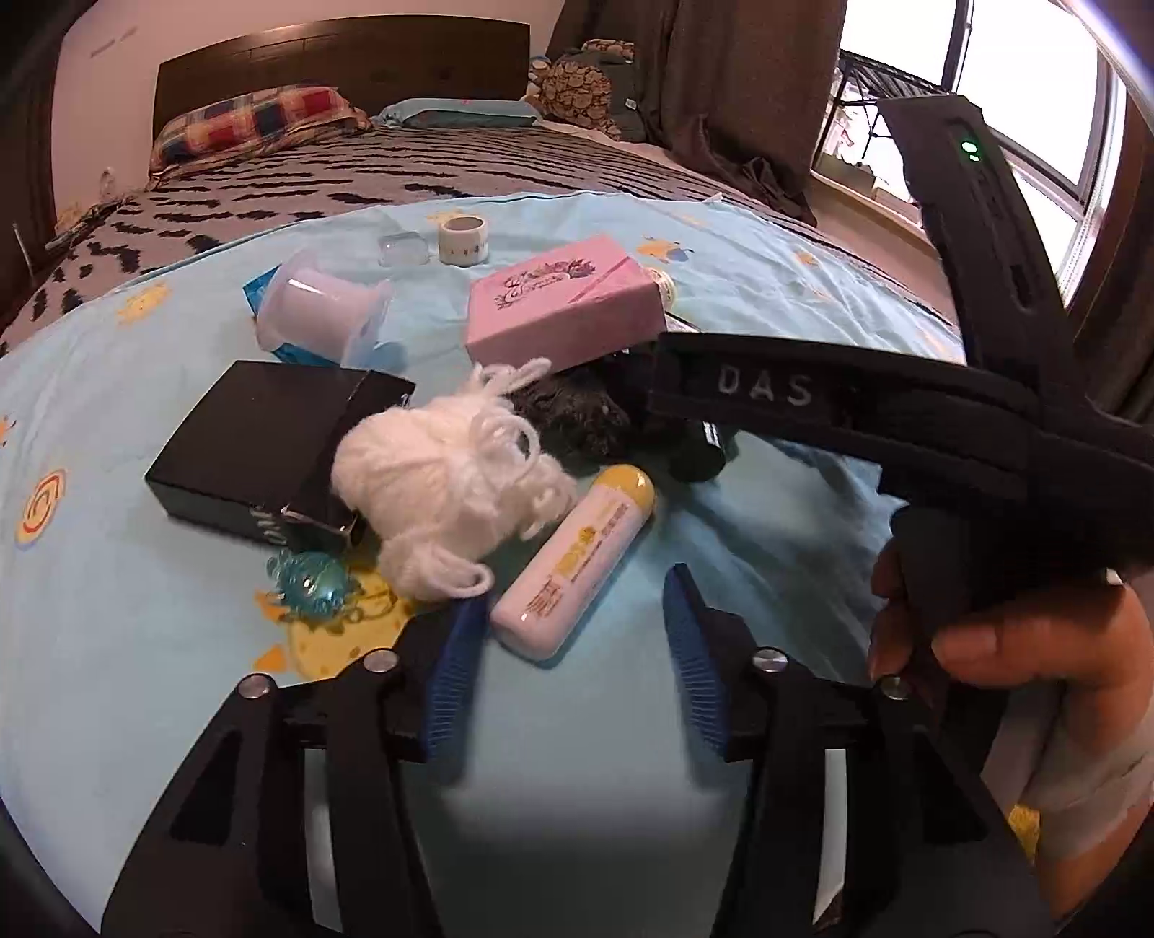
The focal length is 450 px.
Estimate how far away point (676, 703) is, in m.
0.103
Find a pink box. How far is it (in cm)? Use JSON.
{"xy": [583, 301], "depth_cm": 15.4}
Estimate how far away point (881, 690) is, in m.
0.061
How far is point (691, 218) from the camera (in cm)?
48.7
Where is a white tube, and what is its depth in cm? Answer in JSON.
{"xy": [539, 610], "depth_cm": 10.3}
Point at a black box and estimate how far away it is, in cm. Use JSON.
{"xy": [246, 467], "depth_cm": 11.1}
